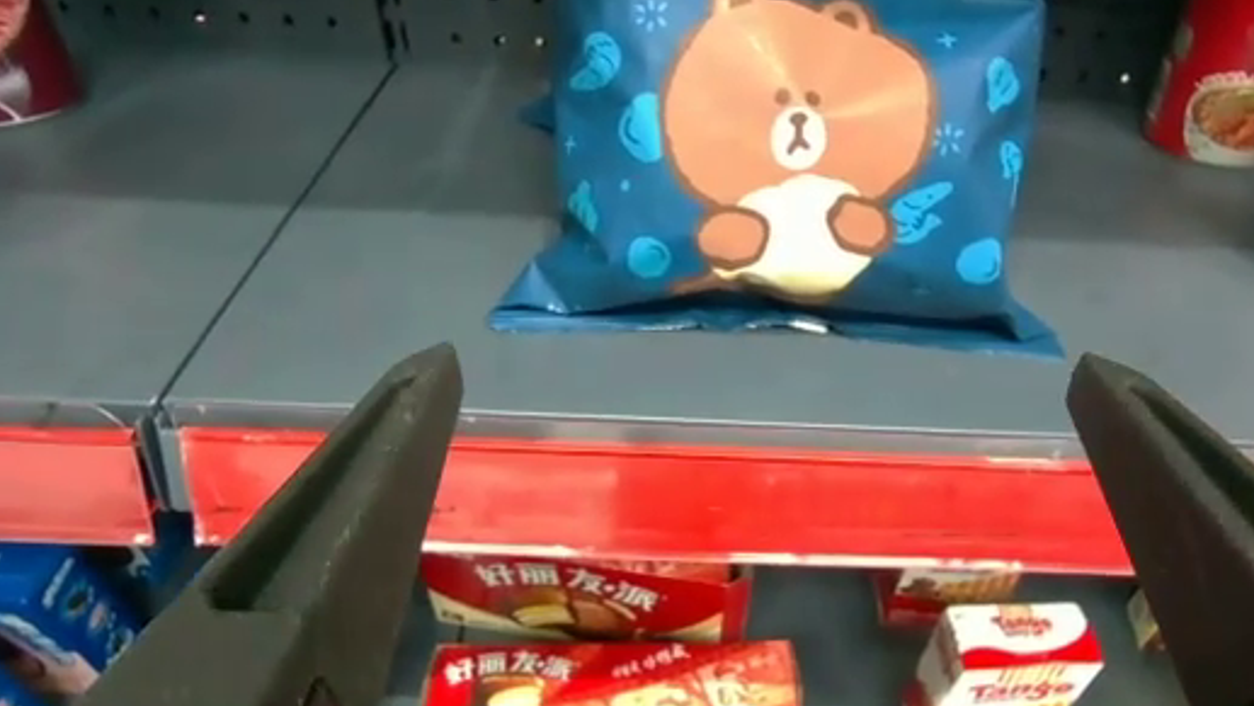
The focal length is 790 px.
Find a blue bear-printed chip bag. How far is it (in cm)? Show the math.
Position in the image: (791, 120)
Opposite edges: (557, 136), (1025, 157)
Apparent size = √((1025 − 557)² + (157 − 136)²) = 468 px
True size ≈ 16.2 cm
Depth = focal length × true size / apparent size = 790 × 16.2 / 468 = 27.3 cm
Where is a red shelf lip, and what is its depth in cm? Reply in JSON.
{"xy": [42, 484], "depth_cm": 25.6}
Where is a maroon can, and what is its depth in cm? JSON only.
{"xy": [8, 73], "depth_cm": 37.3}
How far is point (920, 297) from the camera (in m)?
0.28
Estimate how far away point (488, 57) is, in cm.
45.9
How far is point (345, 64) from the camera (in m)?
0.45
